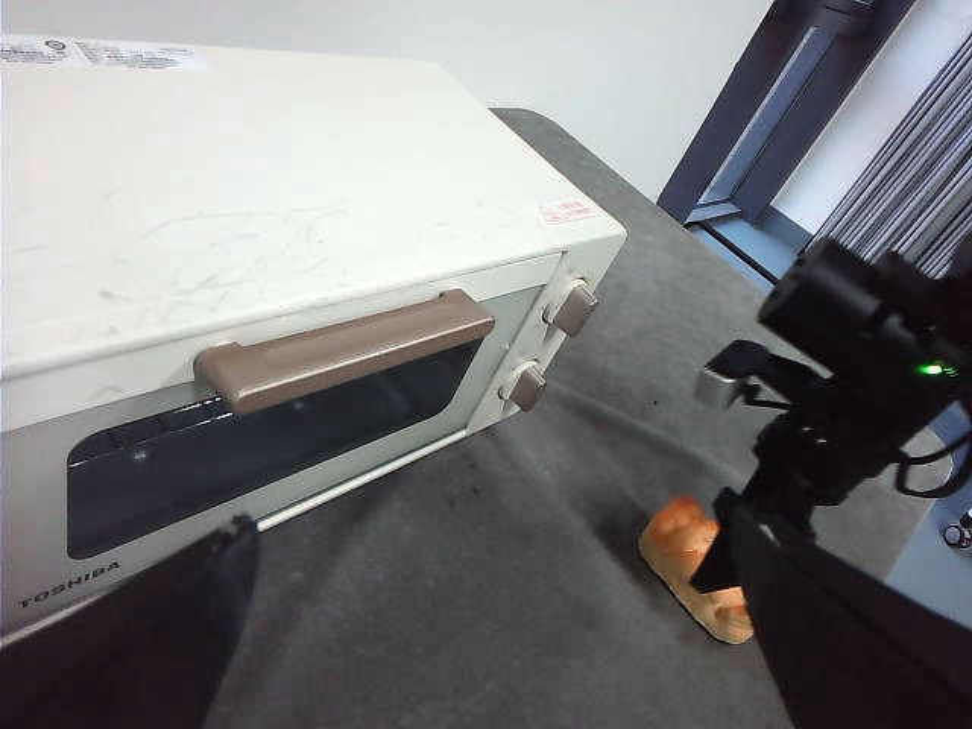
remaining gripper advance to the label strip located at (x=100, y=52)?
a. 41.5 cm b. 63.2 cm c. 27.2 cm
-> c
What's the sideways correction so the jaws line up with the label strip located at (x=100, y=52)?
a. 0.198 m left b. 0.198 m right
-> a
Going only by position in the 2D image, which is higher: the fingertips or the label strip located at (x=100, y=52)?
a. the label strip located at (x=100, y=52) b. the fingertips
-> a
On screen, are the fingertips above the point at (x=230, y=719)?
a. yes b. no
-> a
